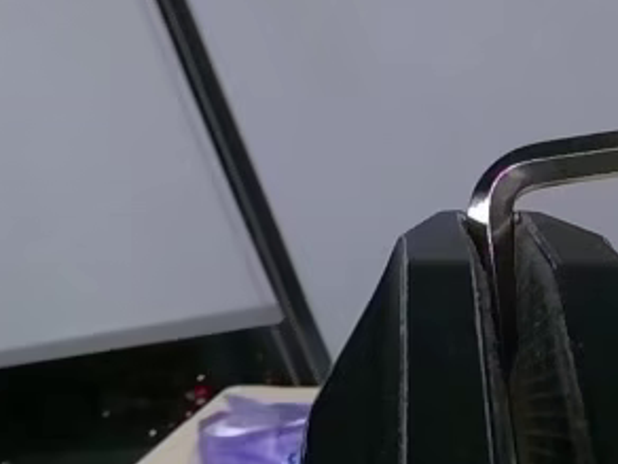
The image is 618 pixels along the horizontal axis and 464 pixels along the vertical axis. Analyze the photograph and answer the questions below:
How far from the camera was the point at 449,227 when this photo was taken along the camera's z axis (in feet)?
0.29

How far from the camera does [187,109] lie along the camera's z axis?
934mm

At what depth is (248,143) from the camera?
0.88 m

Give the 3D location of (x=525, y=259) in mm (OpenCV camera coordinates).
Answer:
(22, 3, 85)

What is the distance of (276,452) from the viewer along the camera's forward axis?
63.9 centimetres

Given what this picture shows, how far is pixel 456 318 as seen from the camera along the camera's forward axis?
7.1cm

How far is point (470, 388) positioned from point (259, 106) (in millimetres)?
805

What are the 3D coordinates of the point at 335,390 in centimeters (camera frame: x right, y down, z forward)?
(0.2, 1.3, 7.0)

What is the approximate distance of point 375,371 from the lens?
6.9 centimetres

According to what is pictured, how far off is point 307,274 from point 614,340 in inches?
33.85

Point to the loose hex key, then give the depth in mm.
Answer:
(574,162), 96 mm

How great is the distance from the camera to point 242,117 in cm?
86.6

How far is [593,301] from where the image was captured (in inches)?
2.79
